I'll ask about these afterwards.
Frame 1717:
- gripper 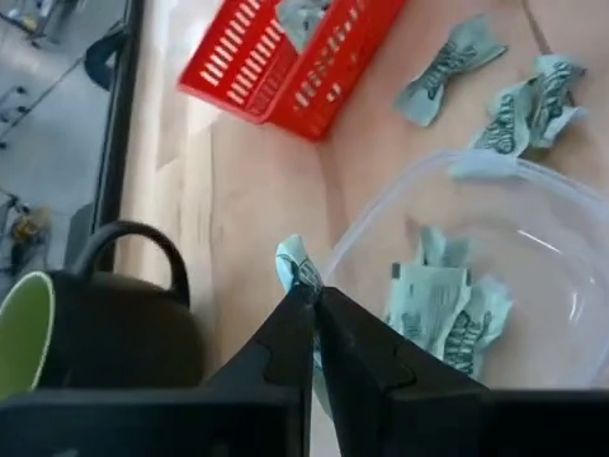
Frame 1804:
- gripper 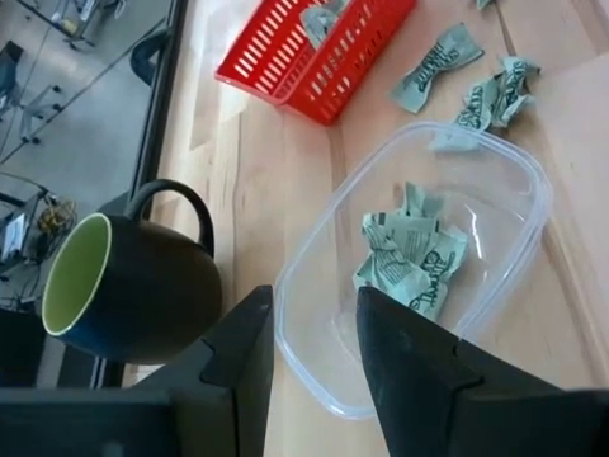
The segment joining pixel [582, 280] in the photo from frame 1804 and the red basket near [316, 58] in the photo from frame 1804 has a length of 20.1cm.
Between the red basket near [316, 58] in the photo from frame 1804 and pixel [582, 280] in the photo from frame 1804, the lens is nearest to pixel [582, 280] in the photo from frame 1804.
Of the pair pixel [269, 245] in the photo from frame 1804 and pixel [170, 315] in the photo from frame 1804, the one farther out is pixel [269, 245] in the photo from frame 1804.
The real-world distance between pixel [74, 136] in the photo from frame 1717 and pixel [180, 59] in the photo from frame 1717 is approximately 265.6cm.
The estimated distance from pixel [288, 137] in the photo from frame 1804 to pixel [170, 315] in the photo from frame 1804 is 17.5cm.
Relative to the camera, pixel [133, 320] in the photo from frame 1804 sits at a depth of 25.0cm.
